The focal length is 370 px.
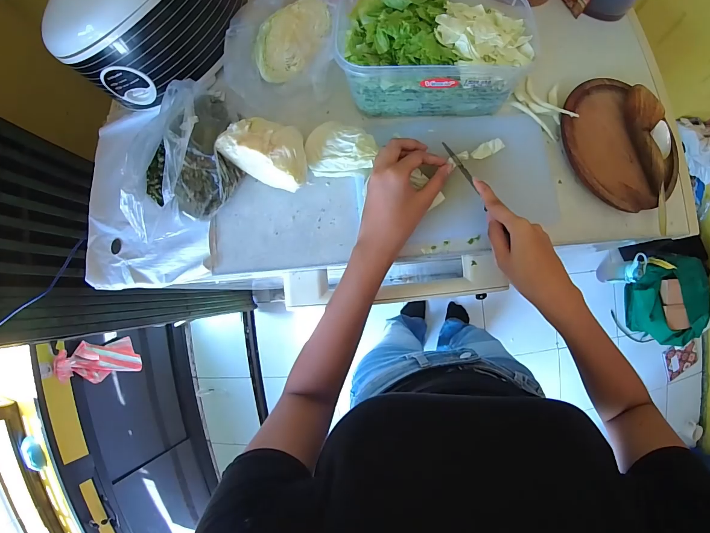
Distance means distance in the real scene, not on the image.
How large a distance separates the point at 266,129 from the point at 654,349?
165.9 centimetres

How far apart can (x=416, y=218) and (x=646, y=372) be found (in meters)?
1.51

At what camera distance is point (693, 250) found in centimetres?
107.0

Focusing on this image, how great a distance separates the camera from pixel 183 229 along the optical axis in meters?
0.40

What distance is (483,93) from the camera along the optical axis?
1.173 ft

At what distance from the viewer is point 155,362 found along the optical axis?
136.6 cm

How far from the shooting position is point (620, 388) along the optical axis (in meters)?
0.30

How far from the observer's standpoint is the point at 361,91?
0.38 meters

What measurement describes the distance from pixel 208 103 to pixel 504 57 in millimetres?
360

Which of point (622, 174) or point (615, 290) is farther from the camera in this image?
point (615, 290)

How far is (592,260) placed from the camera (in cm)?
128.9

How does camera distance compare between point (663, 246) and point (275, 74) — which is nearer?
point (275, 74)

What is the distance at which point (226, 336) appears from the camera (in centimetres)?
139.3

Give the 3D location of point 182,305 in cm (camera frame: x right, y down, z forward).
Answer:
(-47.1, 10.4, 92.0)

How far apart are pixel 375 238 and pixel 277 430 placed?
0.22 metres

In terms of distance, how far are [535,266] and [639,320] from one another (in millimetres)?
1232

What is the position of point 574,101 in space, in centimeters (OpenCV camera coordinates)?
(27.4, -21.7, 38.3)

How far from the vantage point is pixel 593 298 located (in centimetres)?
127.2

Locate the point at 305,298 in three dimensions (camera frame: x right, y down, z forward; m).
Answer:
(-0.062, 0.039, 0.455)

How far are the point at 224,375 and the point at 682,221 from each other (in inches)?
59.12
